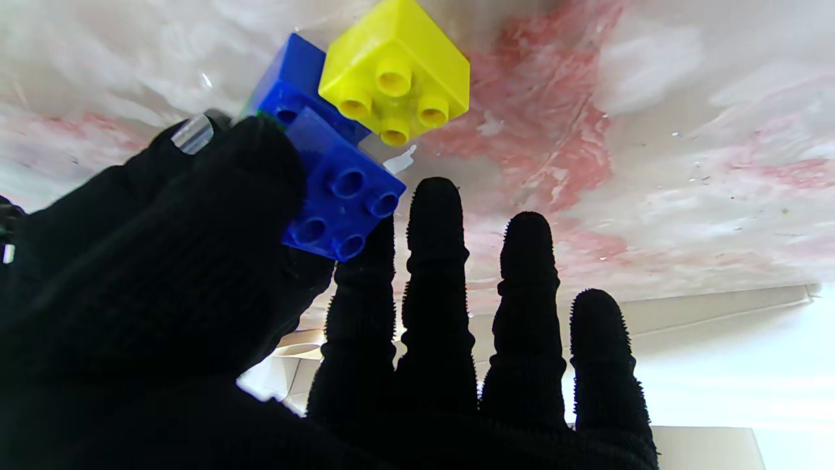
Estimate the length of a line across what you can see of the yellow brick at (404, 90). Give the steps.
Real span ~ 3.7 cm
Edges: (350, 28), (437, 127)
Span in pixels = sqrt((437 - 350)**2 + (127 - 28)**2) = 132 px
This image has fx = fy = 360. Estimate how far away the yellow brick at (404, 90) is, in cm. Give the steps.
Depth = focal length * real span / span in pixels = 360 * 3.7 / 132 = 10.1 cm
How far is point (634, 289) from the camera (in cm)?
37.2
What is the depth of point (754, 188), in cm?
18.7
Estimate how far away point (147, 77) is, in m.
0.127
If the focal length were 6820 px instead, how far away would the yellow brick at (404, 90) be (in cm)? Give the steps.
Depth = focal length * real span / span in pixels = 6820 * 3.7 / 132 = 191.2 cm
